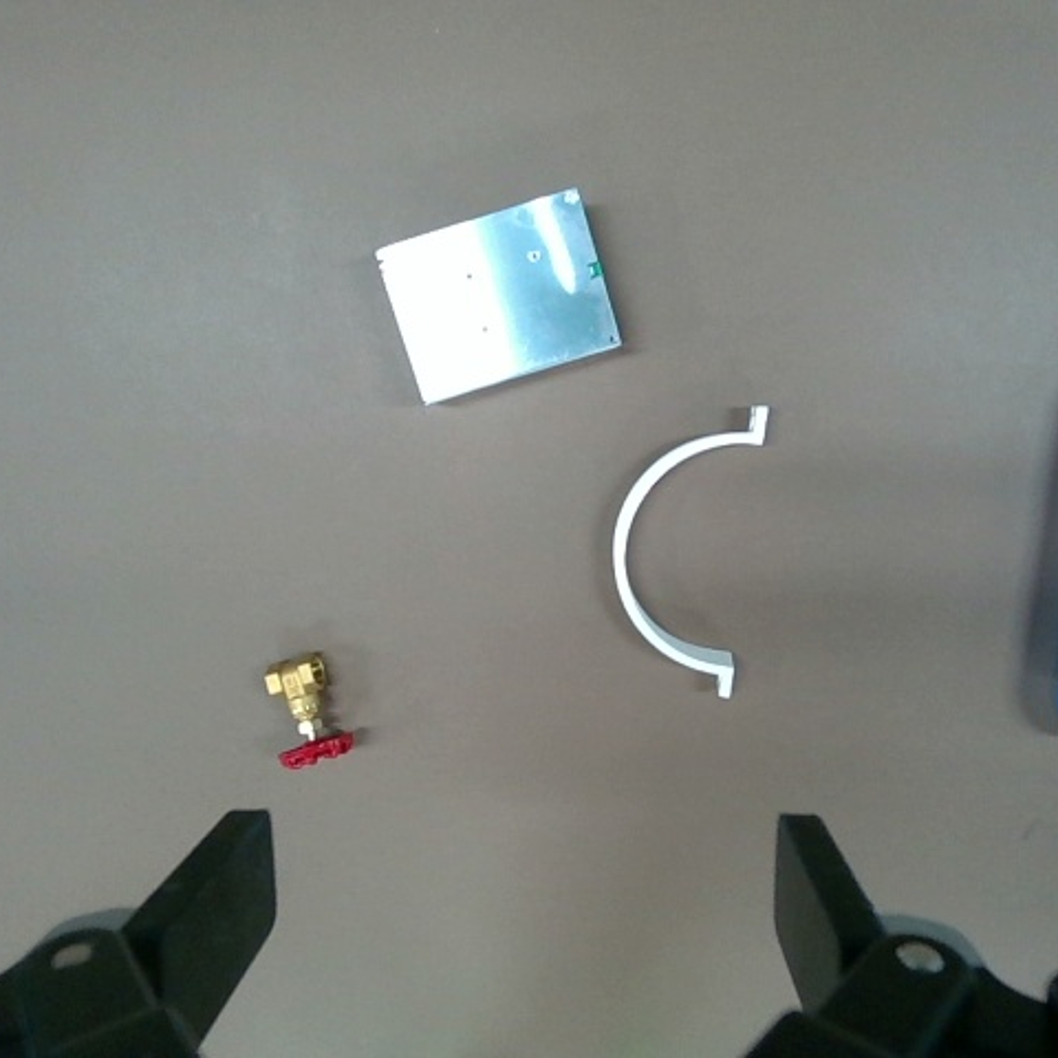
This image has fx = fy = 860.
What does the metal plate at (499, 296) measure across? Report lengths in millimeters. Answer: 129 mm
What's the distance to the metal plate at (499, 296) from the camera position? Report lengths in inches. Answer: 21 in
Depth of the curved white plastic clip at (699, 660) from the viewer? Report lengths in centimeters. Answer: 58 cm
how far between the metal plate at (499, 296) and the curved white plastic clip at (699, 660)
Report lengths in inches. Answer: 11 in
